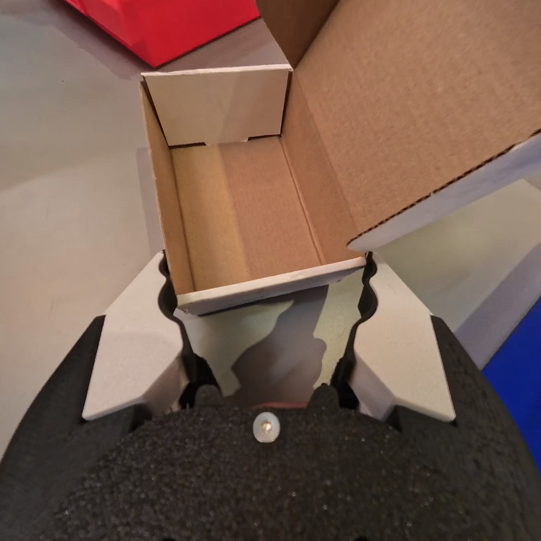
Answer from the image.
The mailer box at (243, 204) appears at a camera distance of 7.4 inches.
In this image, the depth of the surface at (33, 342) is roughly 5.5 inches.
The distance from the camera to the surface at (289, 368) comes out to 6.1 inches.
